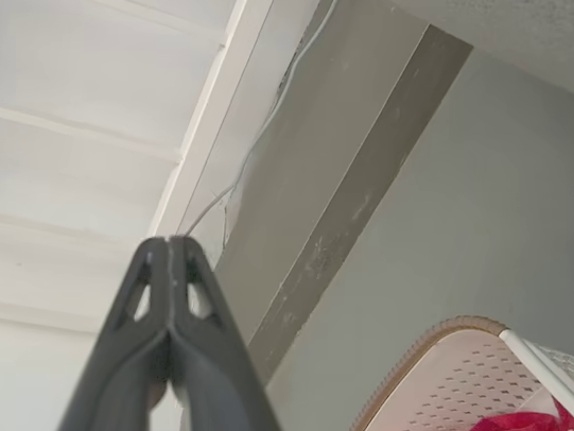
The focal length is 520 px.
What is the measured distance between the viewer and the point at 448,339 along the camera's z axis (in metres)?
0.46

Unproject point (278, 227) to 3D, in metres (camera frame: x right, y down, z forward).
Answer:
(-0.015, 0.020, 0.867)

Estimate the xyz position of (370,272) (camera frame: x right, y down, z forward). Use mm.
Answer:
(109, 77, 761)

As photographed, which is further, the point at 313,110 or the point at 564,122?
the point at 313,110

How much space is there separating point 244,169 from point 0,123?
1.575 feet

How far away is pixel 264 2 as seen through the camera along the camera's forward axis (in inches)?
27.95

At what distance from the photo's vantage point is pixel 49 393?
89.7 centimetres

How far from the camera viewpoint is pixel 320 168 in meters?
0.80

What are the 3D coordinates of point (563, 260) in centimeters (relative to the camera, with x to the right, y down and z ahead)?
(24.5, 4.1, 54.5)

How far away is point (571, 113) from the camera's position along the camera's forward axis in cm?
56.9

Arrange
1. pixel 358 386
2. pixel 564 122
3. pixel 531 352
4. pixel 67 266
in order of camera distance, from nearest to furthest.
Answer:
pixel 531 352 < pixel 564 122 < pixel 358 386 < pixel 67 266

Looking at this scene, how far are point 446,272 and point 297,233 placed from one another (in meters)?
0.23

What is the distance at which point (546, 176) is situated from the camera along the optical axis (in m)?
0.58

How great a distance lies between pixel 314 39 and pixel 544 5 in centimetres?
67.7

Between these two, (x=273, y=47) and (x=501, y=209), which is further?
(x=273, y=47)

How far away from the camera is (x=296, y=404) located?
842mm

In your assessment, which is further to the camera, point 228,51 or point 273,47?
point 273,47

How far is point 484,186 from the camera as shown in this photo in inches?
25.12

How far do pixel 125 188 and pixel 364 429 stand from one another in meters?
0.70

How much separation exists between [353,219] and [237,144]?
0.36 meters

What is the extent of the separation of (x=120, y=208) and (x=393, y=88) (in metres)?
0.59

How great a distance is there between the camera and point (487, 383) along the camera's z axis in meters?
0.50

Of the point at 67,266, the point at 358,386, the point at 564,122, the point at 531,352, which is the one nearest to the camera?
the point at 531,352
